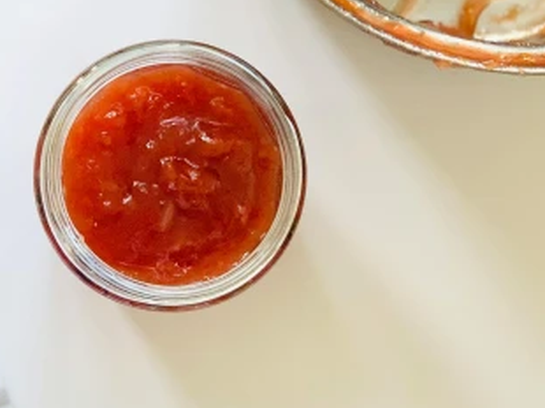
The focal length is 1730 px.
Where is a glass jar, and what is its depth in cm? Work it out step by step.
Location: (57, 196)
Endpoints: (46, 231), (292, 118)
Size in pixels = √((292 - 46)² + (231 - 118)²) = 271 px
Actual size ≈ 8.1 cm
Depth = focal length · actual size / size in pixels = 1730 · 8.1 / 271 = 51.7 cm
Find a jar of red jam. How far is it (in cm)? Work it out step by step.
Location: (169, 176)
Endpoints: (39, 204), (299, 145)
Size in pixels = √((299 - 39)² + (204 - 145)²) = 267 px
Actual size ≈ 8.0 cm
Depth = focal length · actual size / size in pixels = 1730 · 8.0 / 267 = 51.8 cm
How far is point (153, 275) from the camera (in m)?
0.522
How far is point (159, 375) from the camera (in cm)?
54.3
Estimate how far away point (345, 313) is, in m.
0.545
